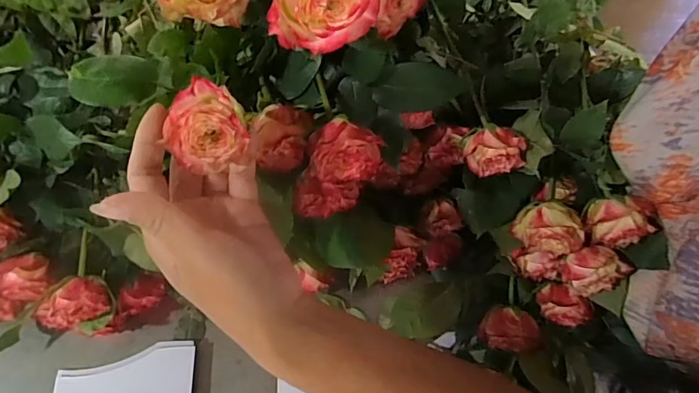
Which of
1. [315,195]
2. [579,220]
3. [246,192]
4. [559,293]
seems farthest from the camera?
[559,293]

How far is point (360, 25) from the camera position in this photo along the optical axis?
22.2 centimetres

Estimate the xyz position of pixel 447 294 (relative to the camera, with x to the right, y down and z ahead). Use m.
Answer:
(0.084, 0.084, 0.388)

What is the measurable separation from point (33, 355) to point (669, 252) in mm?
530

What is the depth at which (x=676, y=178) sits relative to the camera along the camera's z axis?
0.947 feet

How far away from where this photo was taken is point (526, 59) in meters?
0.416

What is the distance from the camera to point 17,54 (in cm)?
37.5

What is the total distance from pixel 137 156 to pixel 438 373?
0.680 ft

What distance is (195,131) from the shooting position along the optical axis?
0.241 metres

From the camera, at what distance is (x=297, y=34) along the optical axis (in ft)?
0.698

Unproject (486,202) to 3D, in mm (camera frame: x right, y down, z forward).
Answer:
(120, 5, 397)

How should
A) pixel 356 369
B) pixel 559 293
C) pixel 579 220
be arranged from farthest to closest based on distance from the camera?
pixel 559 293 → pixel 579 220 → pixel 356 369

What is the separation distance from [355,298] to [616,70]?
1.145ft

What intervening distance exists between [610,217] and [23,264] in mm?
456

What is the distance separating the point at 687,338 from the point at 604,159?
14.8cm

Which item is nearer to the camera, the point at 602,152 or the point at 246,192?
the point at 246,192

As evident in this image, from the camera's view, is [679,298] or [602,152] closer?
[679,298]

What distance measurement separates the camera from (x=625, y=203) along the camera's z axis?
0.334 m

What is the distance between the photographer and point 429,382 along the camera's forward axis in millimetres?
255

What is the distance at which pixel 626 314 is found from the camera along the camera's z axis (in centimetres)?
37.1

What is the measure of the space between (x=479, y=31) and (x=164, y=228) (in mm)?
448

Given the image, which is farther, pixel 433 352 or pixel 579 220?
pixel 579 220

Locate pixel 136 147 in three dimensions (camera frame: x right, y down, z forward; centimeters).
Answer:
(-11.4, -2.6, 24.3)
